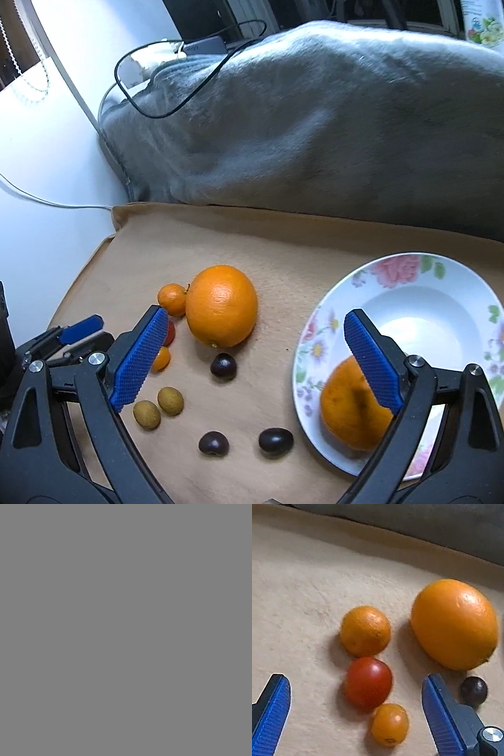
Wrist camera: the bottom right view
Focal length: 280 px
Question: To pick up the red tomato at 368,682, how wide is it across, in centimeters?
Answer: 3.0 centimeters.

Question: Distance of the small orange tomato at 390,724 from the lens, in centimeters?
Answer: 15.6 centimeters.

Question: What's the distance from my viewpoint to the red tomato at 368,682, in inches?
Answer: 6.6 inches.

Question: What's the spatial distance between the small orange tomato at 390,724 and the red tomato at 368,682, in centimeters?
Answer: 2.9 centimeters.

